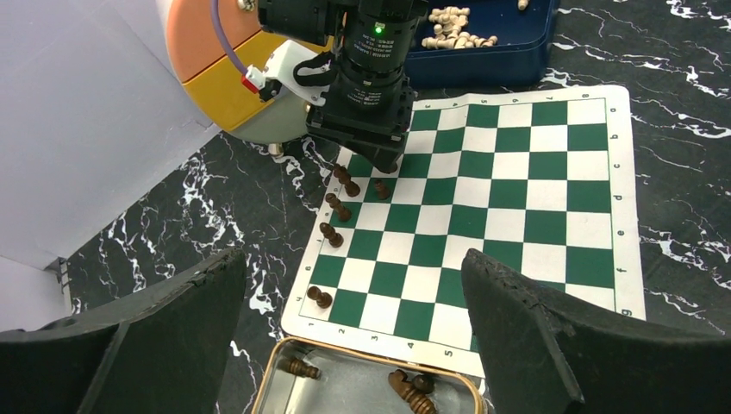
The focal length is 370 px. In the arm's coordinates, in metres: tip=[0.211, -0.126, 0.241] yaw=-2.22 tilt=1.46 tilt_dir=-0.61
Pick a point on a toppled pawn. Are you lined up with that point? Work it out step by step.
Toppled pawn: pixel (343, 213)
Where the gripper would land if lowered vertically: (443, 363)
Error right in the picture ≈ -0.095 m
Error up in the picture ≈ 0.174 m
Picture right, in the arm's axes = (cos(yaw), sin(yaw)) = (cos(-2.22), sin(-2.22)) = (-0.605, -0.797)
Picture up, in the arm's axes = (-sin(yaw), cos(yaw)) = (0.797, -0.605)
Move = error right × picture right + error up × picture up = -0.095 × (-0.605, -0.797) + 0.174 × (0.797, -0.605) = (0.196, -0.030) m
Goal = tip + move = (0.211, -0.126) + (0.196, -0.030) = (0.407, -0.156) m
Length of the move = √(0.196² + (-0.030)²) = 0.198 m
Lined up (within 0.02 m)? 0.198 ≥ 0.02, so no
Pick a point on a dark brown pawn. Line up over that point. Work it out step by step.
Dark brown pawn: pixel (334, 236)
Where the gripper would land if lowered vertically: (443, 363)
Error right in the picture ≈ -0.104 m
Error up in the picture ≈ 0.140 m
Picture right, in the arm's axes = (cos(yaw), sin(yaw)) = (cos(-2.22), sin(-2.22)) = (-0.605, -0.797)
Picture up, in the arm's axes = (-sin(yaw), cos(yaw)) = (0.797, -0.605)
Move = error right × picture right + error up × picture up = -0.104 × (-0.605, -0.797) + 0.140 × (0.797, -0.605) = (0.174, -0.002) m
Goal = tip + move = (0.211, -0.126) + (0.174, -0.002) = (0.385, -0.128) m
Length of the move = √(0.174² + (-0.002)²) = 0.174 m
Lined up to begin with (within 0.02 m)? 0.174 ≥ 0.02, so no
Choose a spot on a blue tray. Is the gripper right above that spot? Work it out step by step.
Blue tray: pixel (509, 64)
Where the gripper would land if lowered vertically: (443, 363)
Error right in the picture ≈ 0.125 m
Error up in the picture ≈ 0.321 m
Picture right, in the arm's axes = (cos(yaw), sin(yaw)) = (cos(-2.22), sin(-2.22)) = (-0.605, -0.797)
Picture up, in the arm's axes = (-sin(yaw), cos(yaw)) = (0.797, -0.605)
Move = error right × picture right + error up × picture up = 0.125 × (-0.605, -0.797) + 0.321 × (0.797, -0.605) = (0.180, -0.294) m
Goal = tip + move = (0.211, -0.126) + (0.180, -0.294) = (0.391, -0.420) m
Length of the move = √(0.180² + (-0.294)²) = 0.345 m
Lined up (within 0.02 m)? 0.345 ≥ 0.02, so no
